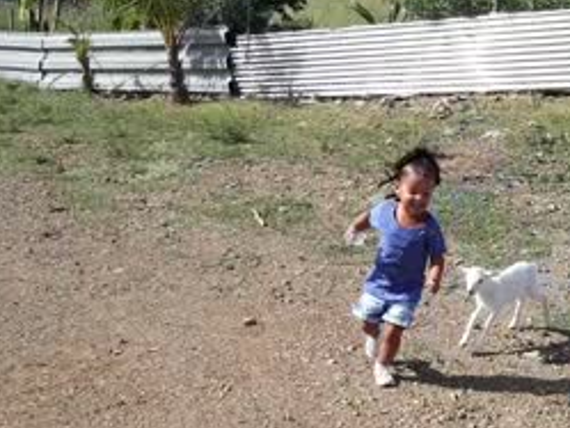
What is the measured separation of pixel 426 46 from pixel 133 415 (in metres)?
9.06

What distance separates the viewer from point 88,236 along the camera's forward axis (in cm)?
859

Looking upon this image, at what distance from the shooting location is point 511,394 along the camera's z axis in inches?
216

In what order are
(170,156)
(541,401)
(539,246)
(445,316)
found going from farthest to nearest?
(170,156) → (539,246) → (445,316) → (541,401)

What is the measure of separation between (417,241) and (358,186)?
14.1 ft

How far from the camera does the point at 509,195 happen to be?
9.16 m

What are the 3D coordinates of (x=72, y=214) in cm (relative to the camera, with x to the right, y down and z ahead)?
(-162, 1, 925)

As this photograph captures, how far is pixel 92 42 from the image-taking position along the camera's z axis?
15239 millimetres

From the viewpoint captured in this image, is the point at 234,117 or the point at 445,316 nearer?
the point at 445,316

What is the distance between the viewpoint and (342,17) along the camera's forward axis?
21.5m

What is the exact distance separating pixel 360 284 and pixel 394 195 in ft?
5.57

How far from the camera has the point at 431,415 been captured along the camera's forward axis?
5.32 metres

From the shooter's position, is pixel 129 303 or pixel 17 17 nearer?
pixel 129 303

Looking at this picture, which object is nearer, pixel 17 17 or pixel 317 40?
pixel 317 40

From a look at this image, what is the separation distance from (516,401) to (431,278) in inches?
28.1

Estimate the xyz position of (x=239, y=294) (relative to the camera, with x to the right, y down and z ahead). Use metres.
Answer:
(-0.27, 0.49, 7.17)

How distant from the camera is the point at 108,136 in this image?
12.1 m

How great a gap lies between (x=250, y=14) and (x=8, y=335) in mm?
9315

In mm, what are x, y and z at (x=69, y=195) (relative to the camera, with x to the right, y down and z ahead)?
(-1732, -142, 9788)

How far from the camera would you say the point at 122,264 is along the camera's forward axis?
786cm

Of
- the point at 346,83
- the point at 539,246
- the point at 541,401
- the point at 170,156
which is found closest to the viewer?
the point at 541,401

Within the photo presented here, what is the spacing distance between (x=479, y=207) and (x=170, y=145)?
12.4 ft

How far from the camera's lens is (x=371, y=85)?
1406 cm
